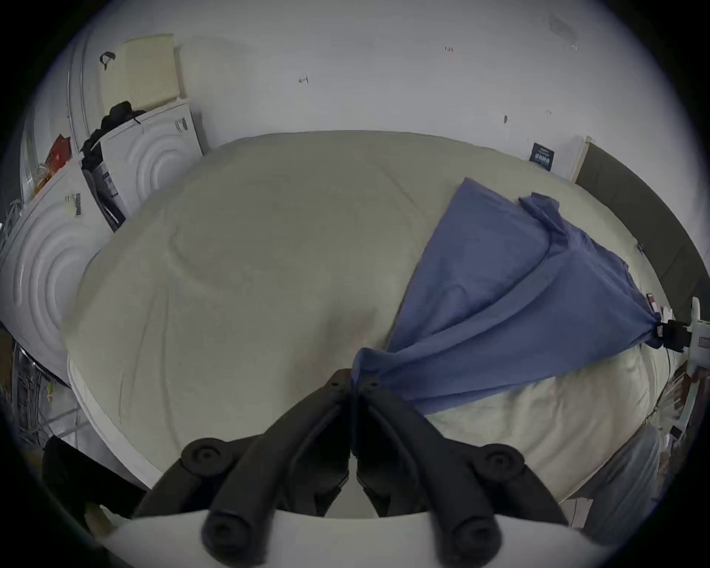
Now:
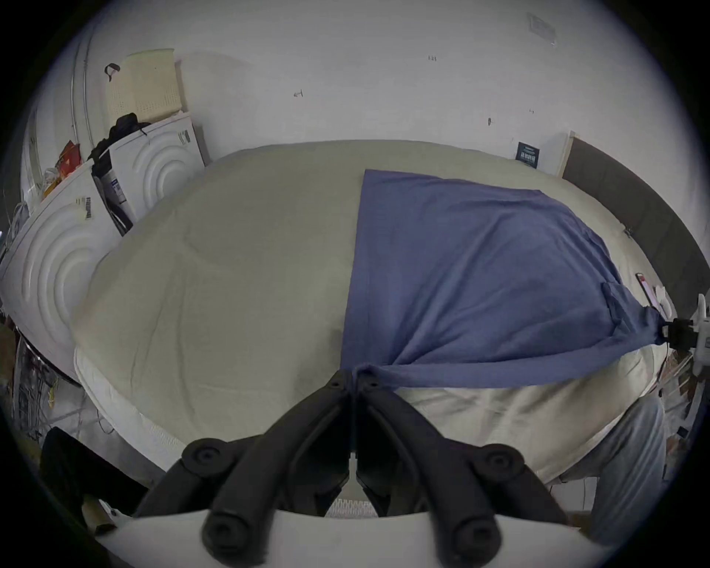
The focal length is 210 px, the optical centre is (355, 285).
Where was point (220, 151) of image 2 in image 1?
[219, 139]
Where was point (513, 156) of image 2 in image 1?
[528, 157]
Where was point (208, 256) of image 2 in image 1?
[193, 269]
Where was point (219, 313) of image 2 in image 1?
[205, 344]
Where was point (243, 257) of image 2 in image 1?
[232, 273]
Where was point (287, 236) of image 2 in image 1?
[284, 248]
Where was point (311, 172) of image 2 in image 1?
[314, 166]
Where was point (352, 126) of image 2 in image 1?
[360, 116]
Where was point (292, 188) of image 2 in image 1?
[292, 185]
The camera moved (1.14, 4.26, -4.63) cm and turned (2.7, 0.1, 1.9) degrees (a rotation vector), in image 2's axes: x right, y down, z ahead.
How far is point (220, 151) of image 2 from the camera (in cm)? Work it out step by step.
Match in image 1: (219, 139)
Lens distortion: too large to triangulate
Depth ≈ 91.4 cm
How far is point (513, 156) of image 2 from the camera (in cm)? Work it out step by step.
Match in image 1: (528, 157)
Lens distortion: too large to triangulate
Depth ≈ 82.7 cm
